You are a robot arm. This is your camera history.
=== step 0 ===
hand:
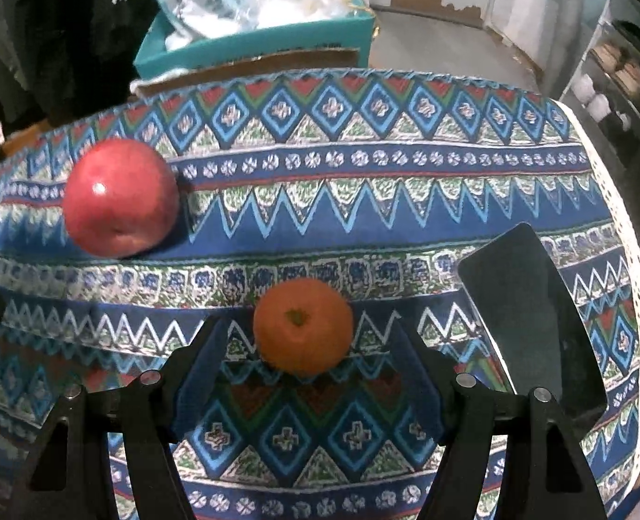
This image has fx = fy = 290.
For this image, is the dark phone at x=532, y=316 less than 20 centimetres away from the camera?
yes

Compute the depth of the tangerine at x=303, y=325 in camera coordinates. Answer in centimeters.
11.0 centimetres

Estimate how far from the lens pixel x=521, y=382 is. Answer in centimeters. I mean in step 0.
12.4 centimetres

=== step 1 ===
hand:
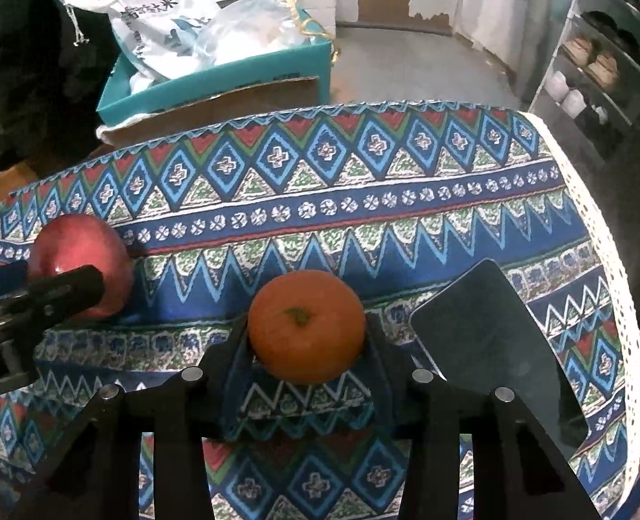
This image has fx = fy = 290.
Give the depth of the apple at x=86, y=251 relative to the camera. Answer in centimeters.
11.0 centimetres

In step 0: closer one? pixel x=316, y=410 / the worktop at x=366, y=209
pixel x=316, y=410

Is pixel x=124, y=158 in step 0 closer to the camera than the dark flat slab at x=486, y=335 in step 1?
yes

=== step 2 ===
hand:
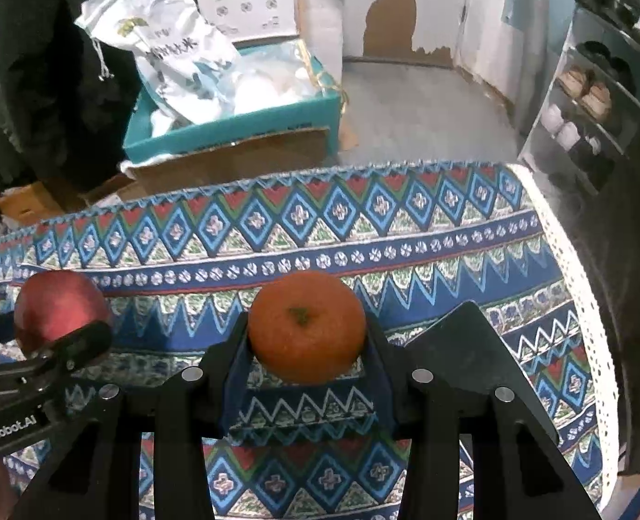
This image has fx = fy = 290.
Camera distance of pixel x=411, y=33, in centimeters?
112.7 centimetres

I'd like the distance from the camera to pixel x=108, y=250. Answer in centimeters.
22.1 centimetres

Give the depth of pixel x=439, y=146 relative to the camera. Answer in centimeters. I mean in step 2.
88.7 centimetres

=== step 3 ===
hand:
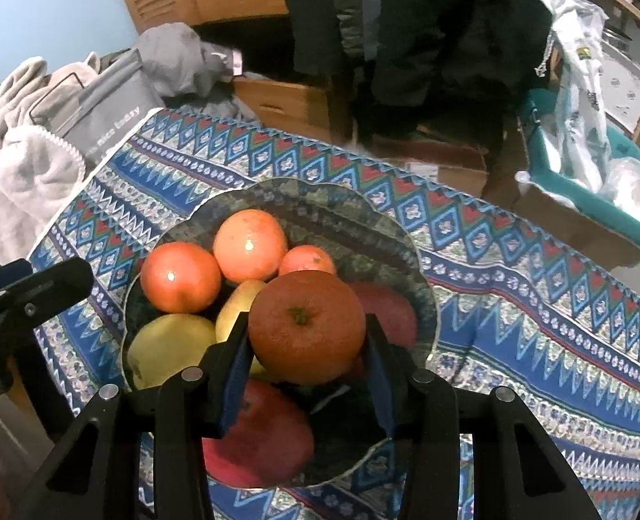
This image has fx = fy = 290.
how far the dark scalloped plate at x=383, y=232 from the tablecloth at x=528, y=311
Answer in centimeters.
13.7 centimetres

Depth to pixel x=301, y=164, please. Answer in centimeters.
29.4 centimetres

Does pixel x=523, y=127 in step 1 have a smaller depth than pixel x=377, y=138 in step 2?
yes

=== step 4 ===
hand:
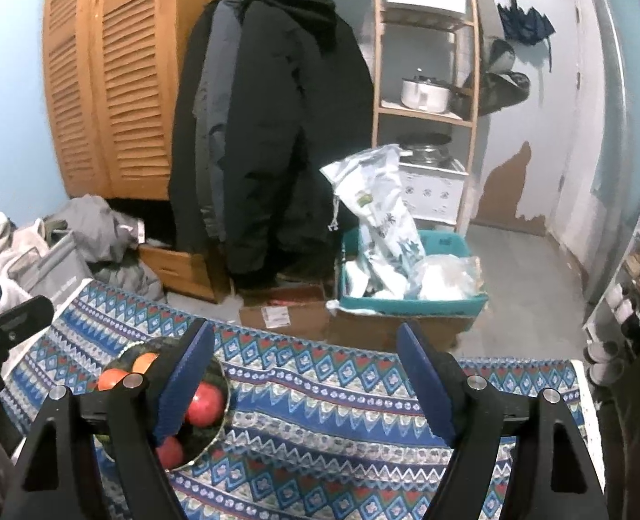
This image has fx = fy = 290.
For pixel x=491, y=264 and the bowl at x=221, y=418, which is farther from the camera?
pixel x=491, y=264

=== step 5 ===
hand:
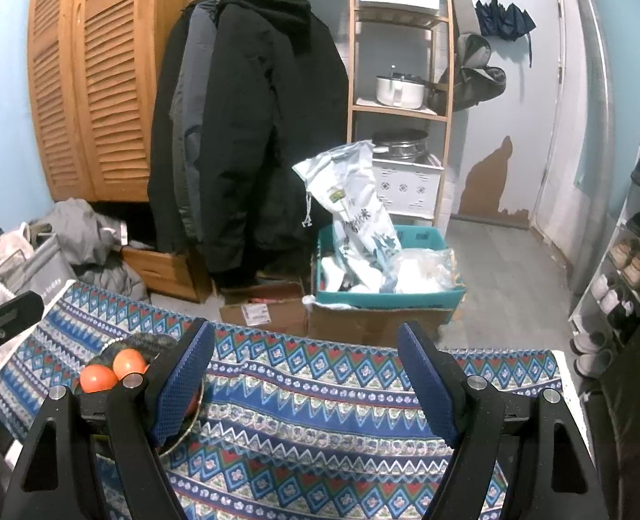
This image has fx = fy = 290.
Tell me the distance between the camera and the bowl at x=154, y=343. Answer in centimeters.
42.5 centimetres

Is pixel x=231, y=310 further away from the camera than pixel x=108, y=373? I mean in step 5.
yes

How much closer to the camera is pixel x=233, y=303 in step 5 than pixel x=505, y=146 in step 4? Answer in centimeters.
39.0 centimetres

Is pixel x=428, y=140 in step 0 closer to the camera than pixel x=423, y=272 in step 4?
yes

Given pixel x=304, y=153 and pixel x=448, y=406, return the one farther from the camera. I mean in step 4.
pixel x=304, y=153

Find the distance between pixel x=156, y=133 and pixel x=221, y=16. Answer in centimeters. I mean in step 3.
45.9 centimetres

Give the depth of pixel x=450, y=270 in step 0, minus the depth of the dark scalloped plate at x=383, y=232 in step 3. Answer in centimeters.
-6.2 centimetres

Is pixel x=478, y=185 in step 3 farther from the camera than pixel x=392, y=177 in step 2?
yes

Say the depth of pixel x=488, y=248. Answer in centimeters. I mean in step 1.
17.1 centimetres

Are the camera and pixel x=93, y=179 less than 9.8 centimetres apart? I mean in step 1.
no

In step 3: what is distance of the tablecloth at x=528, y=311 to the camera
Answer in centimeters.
18.2 centimetres

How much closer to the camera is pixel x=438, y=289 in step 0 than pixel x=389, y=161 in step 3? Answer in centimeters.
43.4 centimetres

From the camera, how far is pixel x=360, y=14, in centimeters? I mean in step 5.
63.1 centimetres

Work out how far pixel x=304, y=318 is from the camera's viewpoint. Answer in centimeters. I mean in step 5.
85.9 centimetres

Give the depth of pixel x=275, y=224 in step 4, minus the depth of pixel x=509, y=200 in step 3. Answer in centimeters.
32.1 centimetres

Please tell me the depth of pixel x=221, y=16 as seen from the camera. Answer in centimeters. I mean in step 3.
51.3 centimetres

